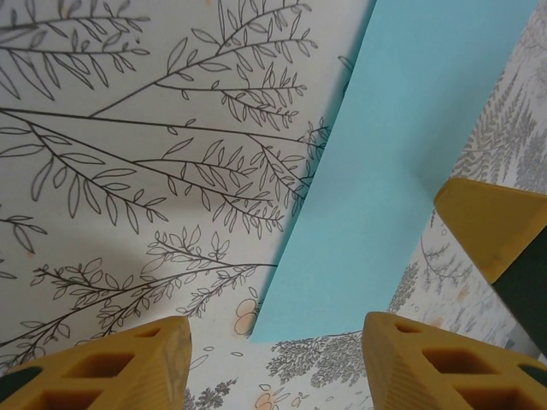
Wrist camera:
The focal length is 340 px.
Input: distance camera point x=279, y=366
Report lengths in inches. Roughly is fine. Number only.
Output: 6
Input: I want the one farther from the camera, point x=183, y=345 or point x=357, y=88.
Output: point x=357, y=88
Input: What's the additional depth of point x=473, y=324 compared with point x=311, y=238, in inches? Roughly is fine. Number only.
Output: 9
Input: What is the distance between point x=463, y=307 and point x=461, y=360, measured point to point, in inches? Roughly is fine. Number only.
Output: 11
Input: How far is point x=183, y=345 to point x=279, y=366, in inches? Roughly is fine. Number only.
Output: 3
